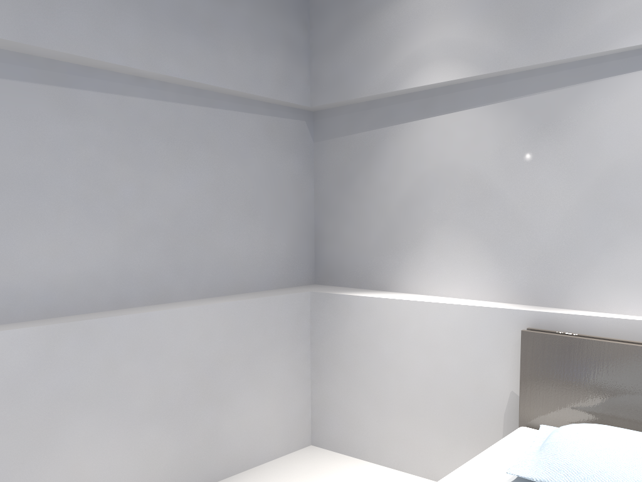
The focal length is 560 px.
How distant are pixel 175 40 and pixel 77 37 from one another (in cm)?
49

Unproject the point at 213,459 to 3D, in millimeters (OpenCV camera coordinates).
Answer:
(-537, 1088, 2776)

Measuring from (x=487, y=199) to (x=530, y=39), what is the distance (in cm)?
76

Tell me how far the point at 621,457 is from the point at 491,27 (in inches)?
75.1

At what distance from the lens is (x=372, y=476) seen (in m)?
2.85

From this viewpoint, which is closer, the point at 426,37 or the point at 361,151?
the point at 426,37

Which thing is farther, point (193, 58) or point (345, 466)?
point (345, 466)

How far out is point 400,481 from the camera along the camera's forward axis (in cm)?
279

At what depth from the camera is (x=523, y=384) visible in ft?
7.93

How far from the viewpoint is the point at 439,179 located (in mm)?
2926

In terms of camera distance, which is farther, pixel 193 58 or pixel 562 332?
pixel 193 58

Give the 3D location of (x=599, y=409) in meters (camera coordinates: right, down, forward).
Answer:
(1.11, 0.67, 2.20)

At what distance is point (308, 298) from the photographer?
321 cm

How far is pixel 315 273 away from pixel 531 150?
1.54 meters

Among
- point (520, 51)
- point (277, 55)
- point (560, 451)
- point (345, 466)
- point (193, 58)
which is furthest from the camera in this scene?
point (277, 55)

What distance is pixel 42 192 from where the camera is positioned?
2.34 metres

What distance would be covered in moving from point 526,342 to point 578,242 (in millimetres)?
504

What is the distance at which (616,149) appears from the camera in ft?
7.70

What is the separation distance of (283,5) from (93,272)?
1.83m

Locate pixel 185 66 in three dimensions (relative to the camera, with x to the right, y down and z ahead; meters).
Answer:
(-0.66, -0.85, 2.71)

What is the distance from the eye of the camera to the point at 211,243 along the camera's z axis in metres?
2.97

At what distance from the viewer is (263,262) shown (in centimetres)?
325

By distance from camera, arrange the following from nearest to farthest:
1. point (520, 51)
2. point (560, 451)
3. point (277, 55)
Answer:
point (560, 451) → point (520, 51) → point (277, 55)
